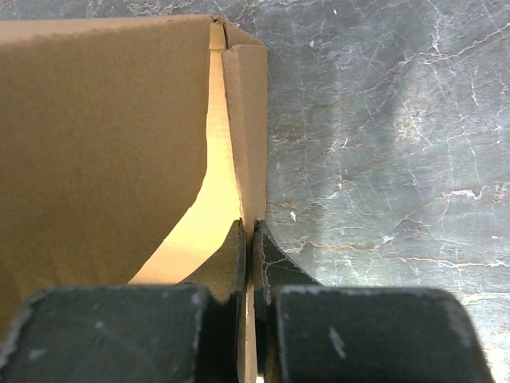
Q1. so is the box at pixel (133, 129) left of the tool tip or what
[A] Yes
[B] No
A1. A

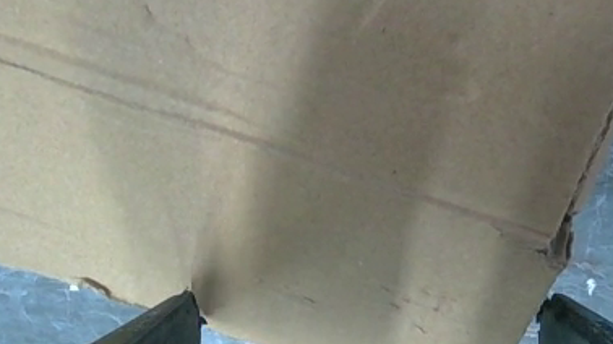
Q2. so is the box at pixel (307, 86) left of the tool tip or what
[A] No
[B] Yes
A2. B

